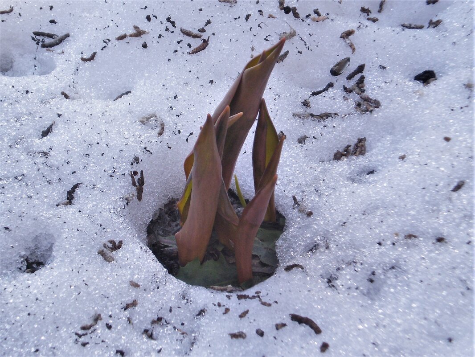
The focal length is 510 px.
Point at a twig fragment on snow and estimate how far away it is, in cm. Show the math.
Pixel: (55, 41)
Endpoints: (42, 47), (69, 35)
Size in the image = √((69 − 42)² + (47 − 35)²) = 30 px
True size ≈ 2.1 cm
Distance from the camera = focal length × true size / size in the image = 510 × 2.1 / 30 = 35.7 cm
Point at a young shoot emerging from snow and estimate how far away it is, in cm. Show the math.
Pixel: (221, 170)
Endpoints: (202, 261), (283, 38)
Size in the image = √((283 − 202)² + (261 − 38)²) = 237 px
True size ≈ 11.1 cm
Distance from the camera = focal length × true size / size in the image = 510 × 11.1 / 237 = 23.9 cm
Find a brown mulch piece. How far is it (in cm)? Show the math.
Pixel: (306, 322)
Endpoints: (290, 314), (321, 330)
Size in the image = √((321 − 290)² + (330 − 314)²) = 35 px
True size ≈ 1.6 cm
Distance from the camera = focal length × true size / size in the image = 510 × 1.6 / 35 = 23.3 cm
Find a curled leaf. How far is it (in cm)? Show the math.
Pixel: (201, 198)
Endpoints: (191, 260), (209, 118)
Size in the image = √((209 − 191)² + (260 − 118)²) = 143 px
True size ≈ 6.7 cm
Distance from the camera = focal length × true size / size in the image = 510 × 6.7 / 143 = 23.9 cm
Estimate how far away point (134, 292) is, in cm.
24.4
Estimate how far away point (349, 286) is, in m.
0.249
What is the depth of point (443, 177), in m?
0.269
